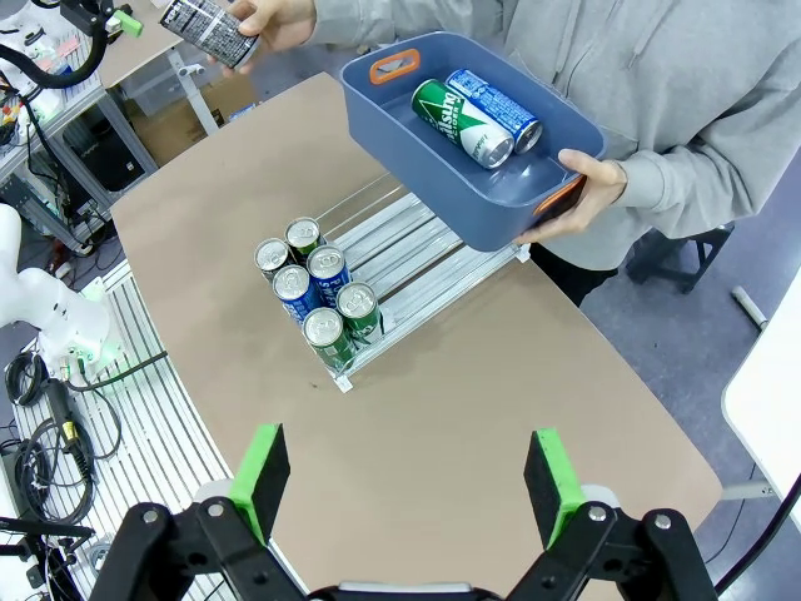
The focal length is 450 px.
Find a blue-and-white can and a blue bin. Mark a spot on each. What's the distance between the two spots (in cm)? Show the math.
Blue-and-white can: pixel (293, 287), depth ≈ 58.3 cm
Blue bin: pixel (484, 205), depth ≈ 40.4 cm
Gap across the image ≈ 22.9 cm
Depth gap = 58.3 - 40.4 = 17.9 cm
Total distance = √(gap across the image² + depth gap²) = √(22.9² + 17.9²) = 29.1 cm
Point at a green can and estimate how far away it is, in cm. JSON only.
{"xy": [443, 109], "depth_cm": 49.4}
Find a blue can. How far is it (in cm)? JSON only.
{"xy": [513, 118], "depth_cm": 48.0}
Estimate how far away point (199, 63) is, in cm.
160.6
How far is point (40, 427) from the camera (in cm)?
77.4
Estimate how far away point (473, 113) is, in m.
0.48
